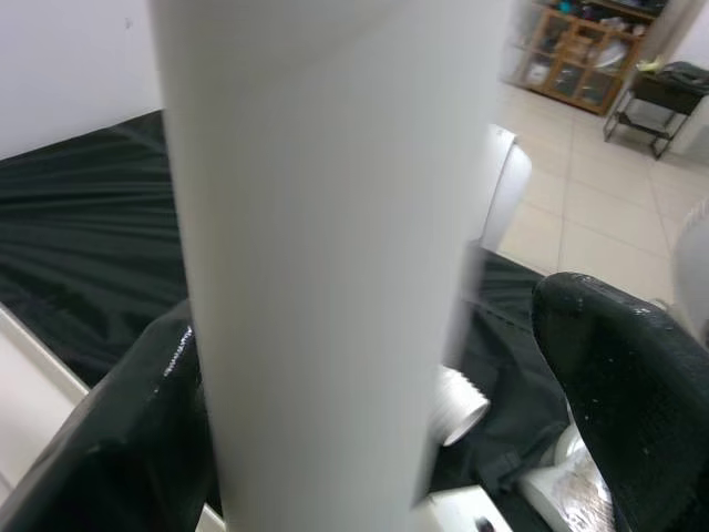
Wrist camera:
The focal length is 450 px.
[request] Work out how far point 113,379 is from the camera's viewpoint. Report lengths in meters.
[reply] around 0.062 meters
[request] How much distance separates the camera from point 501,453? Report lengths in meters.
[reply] around 0.346 meters
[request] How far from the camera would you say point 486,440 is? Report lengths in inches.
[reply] around 13.9 inches
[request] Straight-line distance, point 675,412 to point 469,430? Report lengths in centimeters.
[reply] around 32.2 centimeters
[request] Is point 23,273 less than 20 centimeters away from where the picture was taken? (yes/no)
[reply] no
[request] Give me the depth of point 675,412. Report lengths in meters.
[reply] around 0.060 meters
